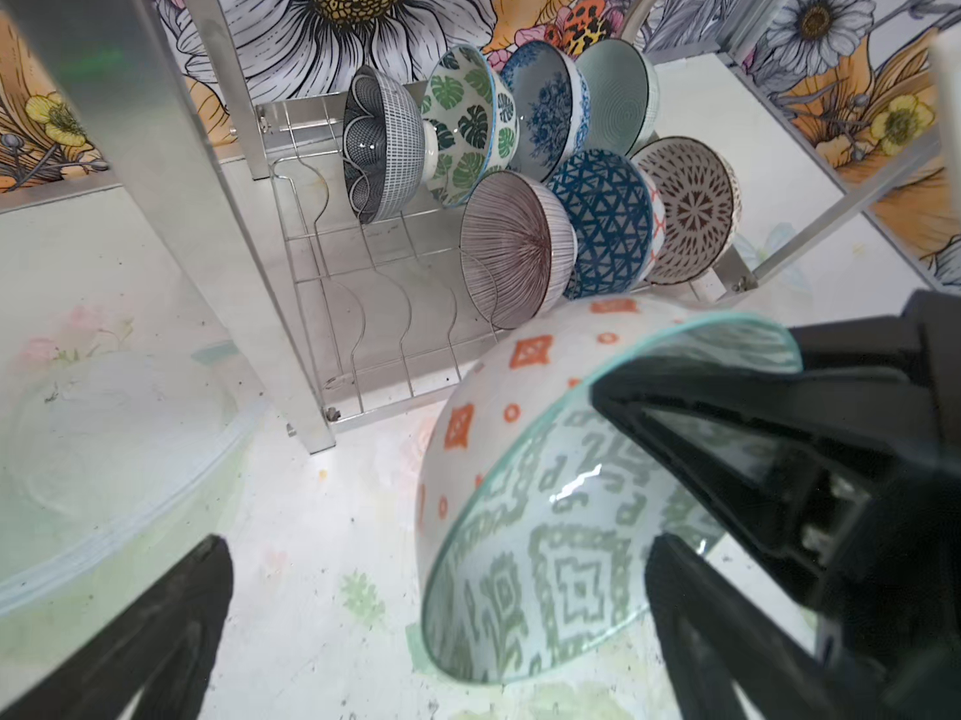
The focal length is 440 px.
The approach-axis offset between the TCP and the bowl seen at x=468, y=104 is three hundred ninety millimetres.
You point straight at the bowl seen at x=468, y=104 after moving thirty-one millimetres right and sixty-eight millimetres up.
